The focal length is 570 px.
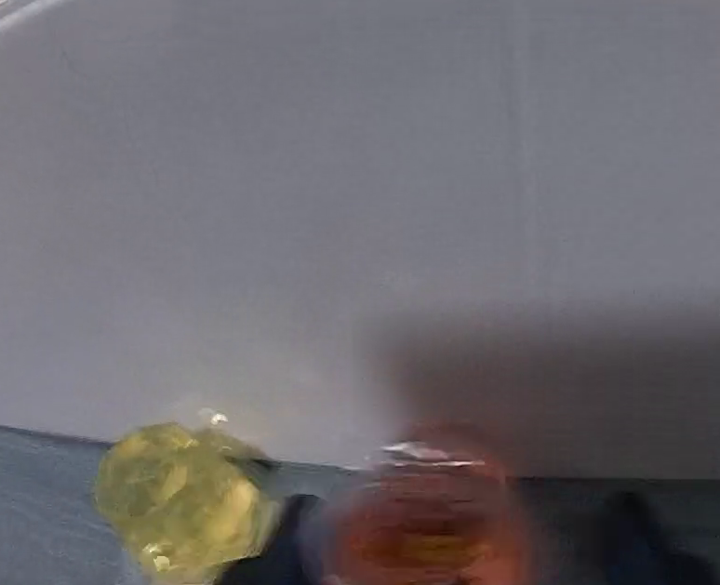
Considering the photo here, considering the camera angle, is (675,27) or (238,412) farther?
(238,412)

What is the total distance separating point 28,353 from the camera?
0.420ft

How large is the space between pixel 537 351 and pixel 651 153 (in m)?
0.040

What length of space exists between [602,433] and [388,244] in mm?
61

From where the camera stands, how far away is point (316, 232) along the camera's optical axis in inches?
3.19

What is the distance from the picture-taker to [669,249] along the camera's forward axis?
69mm

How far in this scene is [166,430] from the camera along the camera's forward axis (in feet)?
0.415

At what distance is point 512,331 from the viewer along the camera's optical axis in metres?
0.088

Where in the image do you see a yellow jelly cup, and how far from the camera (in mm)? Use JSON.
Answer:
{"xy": [177, 507], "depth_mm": 114}

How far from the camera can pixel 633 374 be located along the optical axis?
3.50 inches

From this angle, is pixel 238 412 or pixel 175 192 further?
pixel 238 412

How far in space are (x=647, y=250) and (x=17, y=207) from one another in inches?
4.05

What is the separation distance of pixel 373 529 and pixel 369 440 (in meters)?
0.026

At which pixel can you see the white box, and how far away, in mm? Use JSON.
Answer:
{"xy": [432, 164], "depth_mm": 69}

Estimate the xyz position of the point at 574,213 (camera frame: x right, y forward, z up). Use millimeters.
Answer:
(27, 69, 11)

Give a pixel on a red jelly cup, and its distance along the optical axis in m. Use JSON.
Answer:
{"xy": [429, 539], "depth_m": 0.098}

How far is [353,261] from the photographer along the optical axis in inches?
3.30

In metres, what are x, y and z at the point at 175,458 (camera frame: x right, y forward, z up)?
(-0.042, 0.120, -0.036)

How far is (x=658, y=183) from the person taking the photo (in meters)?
0.063
